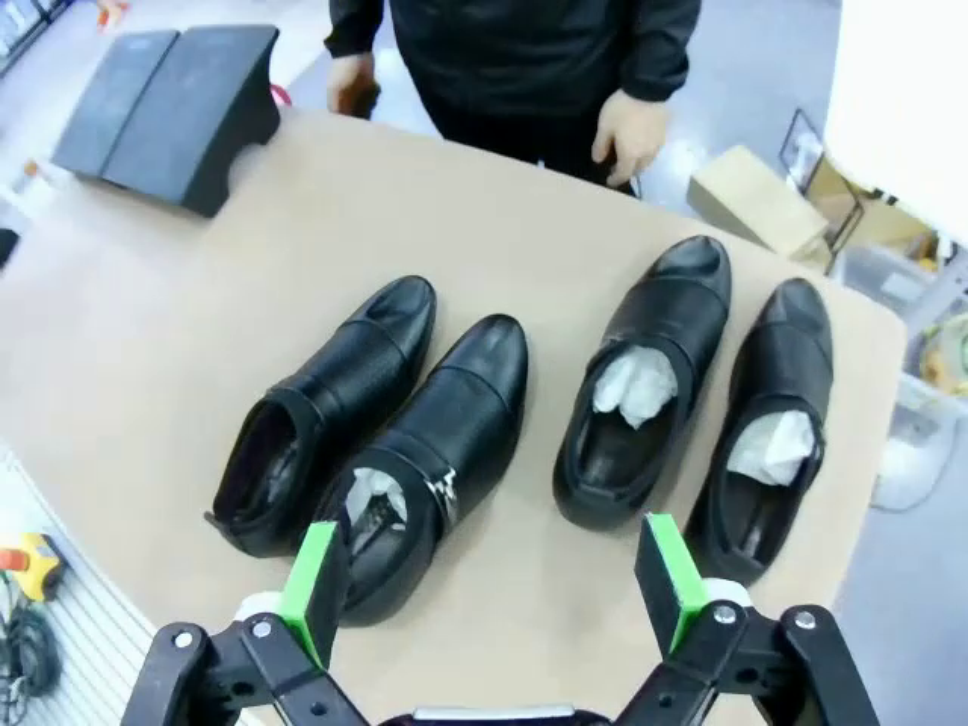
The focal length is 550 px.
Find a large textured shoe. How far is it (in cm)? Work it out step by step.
Pixel: (640, 389)
Edges: (591, 361), (694, 400)
Size in the image = sqrt((694 - 591)^2 + (400 - 361)^2) = 110 px
Real size ≈ 7.6 cm
Depth = focal length * real size / size in the image = 550 * 7.6 / 110 = 38.0 cm
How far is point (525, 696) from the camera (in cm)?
36.6
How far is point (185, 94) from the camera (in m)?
0.56
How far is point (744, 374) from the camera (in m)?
0.38
